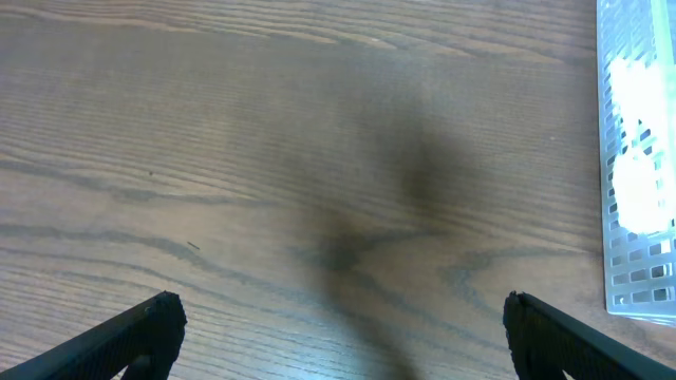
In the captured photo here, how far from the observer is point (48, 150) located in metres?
0.34

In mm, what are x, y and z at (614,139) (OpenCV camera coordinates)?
(217, -40, 270)

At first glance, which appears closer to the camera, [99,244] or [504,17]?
[99,244]

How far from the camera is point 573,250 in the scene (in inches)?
10.41

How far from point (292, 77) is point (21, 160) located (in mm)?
281

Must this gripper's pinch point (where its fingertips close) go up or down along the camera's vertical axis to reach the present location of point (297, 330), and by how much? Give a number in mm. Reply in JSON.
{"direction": "down", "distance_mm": 73}

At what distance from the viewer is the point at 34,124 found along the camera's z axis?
35.3cm

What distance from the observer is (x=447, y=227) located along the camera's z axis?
0.28 m

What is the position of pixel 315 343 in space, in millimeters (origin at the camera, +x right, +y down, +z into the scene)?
(-19, 115, 257)

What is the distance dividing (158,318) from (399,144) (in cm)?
25.6

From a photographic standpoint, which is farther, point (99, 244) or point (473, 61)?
point (473, 61)

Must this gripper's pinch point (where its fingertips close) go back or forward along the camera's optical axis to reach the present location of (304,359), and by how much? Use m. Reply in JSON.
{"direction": "forward", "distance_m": 0.159}

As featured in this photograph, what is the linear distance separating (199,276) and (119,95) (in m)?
0.22

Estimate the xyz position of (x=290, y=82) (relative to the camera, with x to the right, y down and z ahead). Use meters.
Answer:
(-0.050, -0.108, 0.343)

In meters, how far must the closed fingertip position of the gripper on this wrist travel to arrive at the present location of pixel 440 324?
0.19

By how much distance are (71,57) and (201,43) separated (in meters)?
0.15

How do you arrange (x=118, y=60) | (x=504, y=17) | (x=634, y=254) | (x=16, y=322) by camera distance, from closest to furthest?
(x=634, y=254)
(x=16, y=322)
(x=504, y=17)
(x=118, y=60)

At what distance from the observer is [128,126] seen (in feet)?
1.12

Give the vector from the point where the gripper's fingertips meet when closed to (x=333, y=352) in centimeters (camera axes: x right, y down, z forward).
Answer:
(-0.5, 8.6, 15.9)

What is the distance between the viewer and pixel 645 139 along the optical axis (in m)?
0.23

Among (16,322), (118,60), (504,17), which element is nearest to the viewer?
(16,322)

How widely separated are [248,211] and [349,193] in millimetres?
88

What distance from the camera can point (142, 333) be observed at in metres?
0.08

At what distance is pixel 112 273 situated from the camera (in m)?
0.29

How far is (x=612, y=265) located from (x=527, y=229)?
60 millimetres

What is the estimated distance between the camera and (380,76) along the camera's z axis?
0.34 meters

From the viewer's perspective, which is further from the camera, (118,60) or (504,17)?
(118,60)
